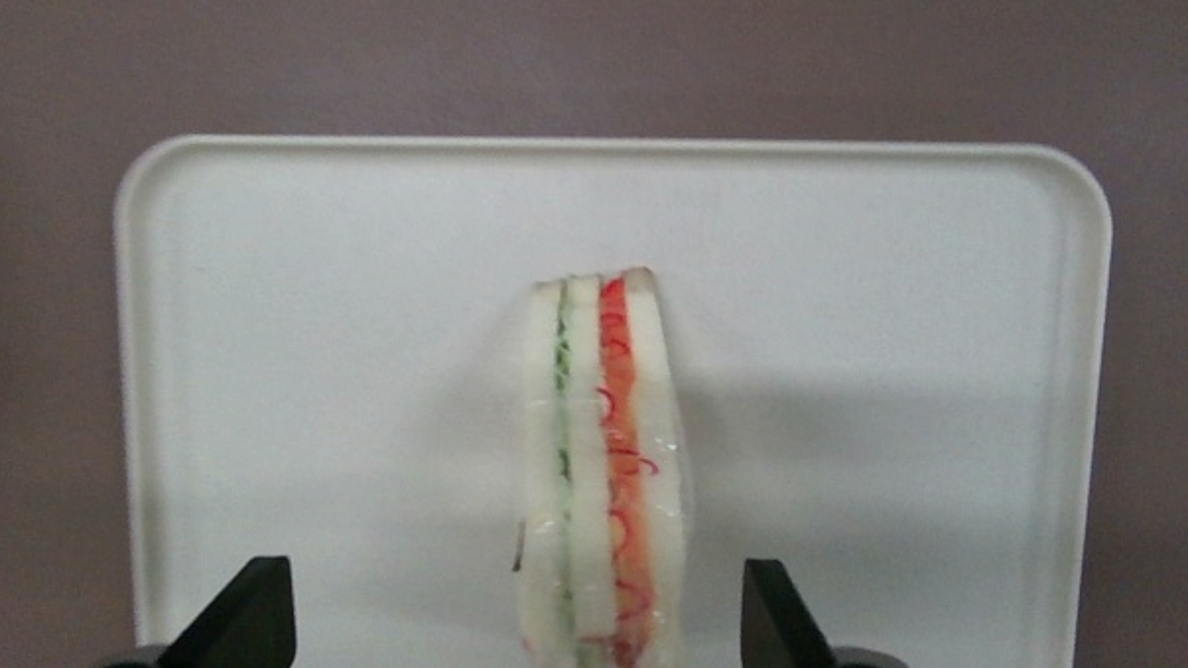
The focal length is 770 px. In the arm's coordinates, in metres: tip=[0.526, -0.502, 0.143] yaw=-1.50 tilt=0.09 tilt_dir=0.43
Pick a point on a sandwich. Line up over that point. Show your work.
Sandwich: pixel (605, 481)
Going straight down, the gripper lands at: (548, 472)
Error right in the image ≈ 0.018 m
Error up in the image ≈ -0.002 m
Image right, in the arm's axes = (cos(yaw), sin(yaw)) = (cos(-1.50), sin(-1.50)) = (0.071, -0.997)
Image up, in the arm's axes = (-sin(yaw), cos(yaw)) = (0.997, 0.071)
Move = error right · image right + error up · image up = 0.018 · (0.071, -0.997) + (-0.002) · (0.997, 0.071) = (-0.001, -0.018) m
Goal = tip + move = (0.526, -0.502) + (-0.001, -0.018) = (0.525, -0.520) m
Distance to move = √((-0.001)² + (-0.018)²) = 0.018 m
Lined up already (within 0.02 m)? 0.018 < 0.02, so yes
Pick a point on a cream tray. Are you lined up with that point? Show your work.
Cream tray: pixel (302, 337)
Going straight down, the gripper lands at: (548, 472)
Error right in the image ≈ -0.103 m
Error up in the image ≈ 0.037 m
Image right, in the arm's axes = (cos(yaw), sin(yaw)) = (cos(-1.50), sin(-1.50)) = (0.071, -0.997)
Image up, in the arm's axes = (-sin(yaw), cos(yaw)) = (0.997, 0.071)
Move = error right · image right + error up · image up = -0.103 · (0.071, -0.997) + 0.037 · (0.997, 0.071) = (0.030, 0.105) m
Goal = tip + move = (0.526, -0.502) + (0.030, 0.105) = (0.556, -0.397) m
Distance to move = √(0.030² + 0.105²) = 0.109 m
Lined up (within 0.02 m)? 0.109 ≥ 0.02, so no
